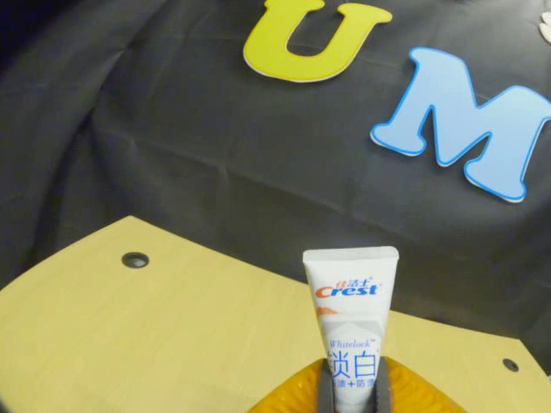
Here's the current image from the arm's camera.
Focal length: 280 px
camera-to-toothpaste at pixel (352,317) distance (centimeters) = 8.3
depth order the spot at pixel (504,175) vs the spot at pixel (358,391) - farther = spot at pixel (504,175)
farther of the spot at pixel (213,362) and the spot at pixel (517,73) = spot at pixel (517,73)
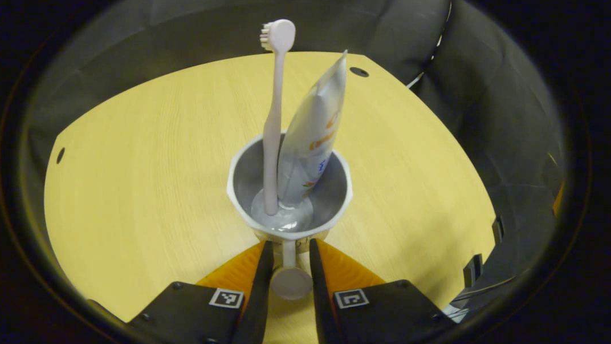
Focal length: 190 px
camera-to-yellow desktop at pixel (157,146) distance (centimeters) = 21.2
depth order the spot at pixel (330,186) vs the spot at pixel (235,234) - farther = spot at pixel (235,234)
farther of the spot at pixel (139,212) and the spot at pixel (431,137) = spot at pixel (431,137)
